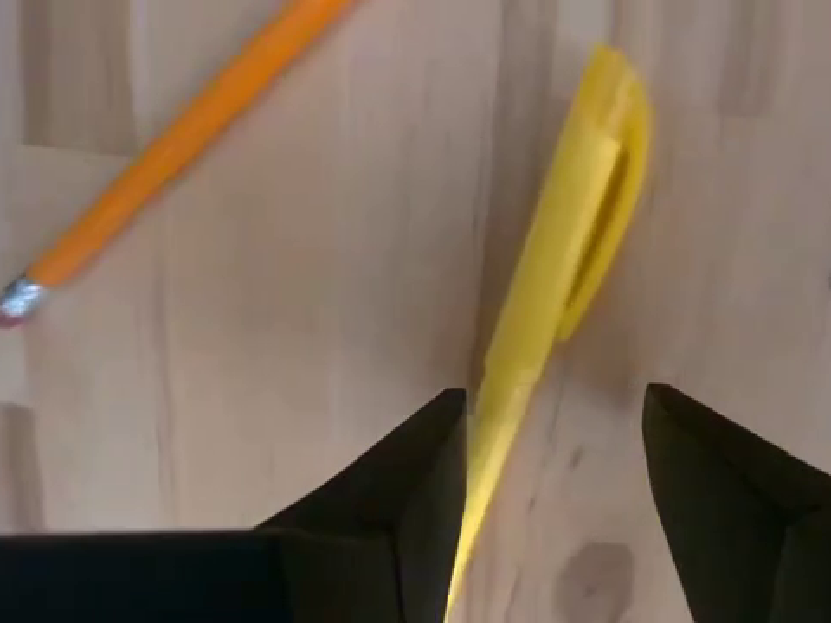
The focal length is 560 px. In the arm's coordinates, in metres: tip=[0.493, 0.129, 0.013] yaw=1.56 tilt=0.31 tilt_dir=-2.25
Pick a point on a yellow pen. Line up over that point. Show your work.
Yellow pen: pixel (560, 260)
Going straight down, the gripper lands at: (559, 396)
Error right in the image ≈ 0.002 m
Error up in the image ≈ 0.029 m
Image right, in the arm's axes = (cos(yaw), sin(yaw)) = (cos(1.56), sin(1.56)) = (0.011, 1.000)
Image up, in the arm's axes = (-sin(yaw), cos(yaw)) = (-1.000, 0.011)
Move = error right × image right + error up × image up = 0.002 × (0.011, 1.000) + 0.029 × (-1.000, 0.011) = (-0.029, 0.002) m
New position = tip + move = (0.493, 0.129) + (-0.029, 0.002) = (0.464, 0.131) m
Distance to move = √((-0.029)² + 0.002²) = 0.029 m
Lined up already (within 0.02 m)? 0.029 ≥ 0.02, so no
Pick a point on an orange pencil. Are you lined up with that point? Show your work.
Orange pencil: pixel (163, 158)
Going straight down, the gripper lands at: (559, 396)
Error right in the image ≈ -0.085 m
Error up in the image ≈ 0.049 m
Image right, in the arm's axes = (cos(yaw), sin(yaw)) = (cos(1.56), sin(1.56)) = (0.011, 1.000)
Image up, in the arm's axes = (-sin(yaw), cos(yaw)) = (-1.000, 0.011)
Move = error right × image right + error up × image up = -0.085 × (0.011, 1.000) + 0.049 × (-1.000, 0.011) = (-0.050, -0.084) m
New position = tip + move = (0.493, 0.129) + (-0.050, -0.084) = (0.443, 0.045) m
Distance to move = √((-0.050)² + (-0.084)²) = 0.098 m
Lined up (within 0.02 m)? 0.098 ≥ 0.02, so no
